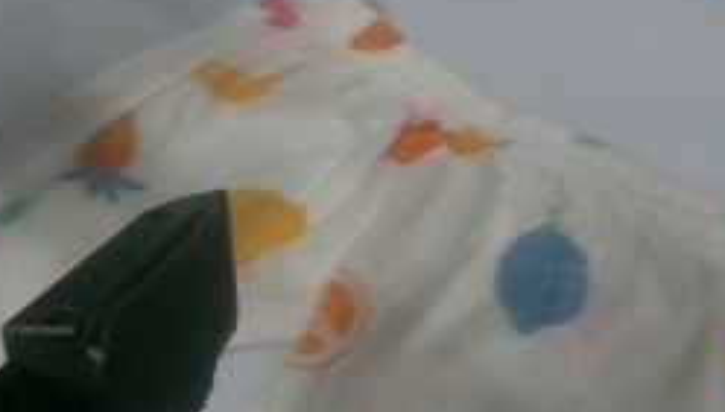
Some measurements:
Could you estimate how far the surface at x=320, y=308 is from the camera?
1) 12.2 cm 2) 18.0 cm 3) 8.3 cm
=> 2
i need the depth for the surface at x=153, y=346
1) 20.8 cm 2) 12.3 cm 3) 7.2 cm
=> 3
Tell me how far it is between the surface at x=244, y=200 and the surface at x=545, y=162.
1) 20.6 cm 2) 9.8 cm
=> 2
What depth would a depth sensor at the camera report for the surface at x=106, y=214?
1) 40.3 cm 2) 21.9 cm
=> 2
